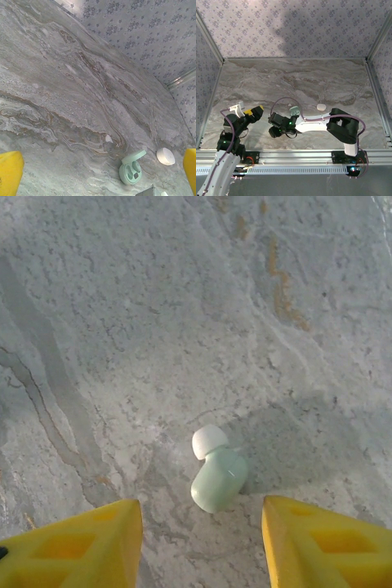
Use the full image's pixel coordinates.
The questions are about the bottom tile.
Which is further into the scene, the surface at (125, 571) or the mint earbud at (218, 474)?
mint earbud at (218, 474)
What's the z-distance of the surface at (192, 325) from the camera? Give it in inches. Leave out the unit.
4.6
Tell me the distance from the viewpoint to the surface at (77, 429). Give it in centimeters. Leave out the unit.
13.2
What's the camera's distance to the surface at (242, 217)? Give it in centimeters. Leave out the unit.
11.1
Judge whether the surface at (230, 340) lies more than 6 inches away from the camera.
No
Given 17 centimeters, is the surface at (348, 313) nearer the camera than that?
Yes
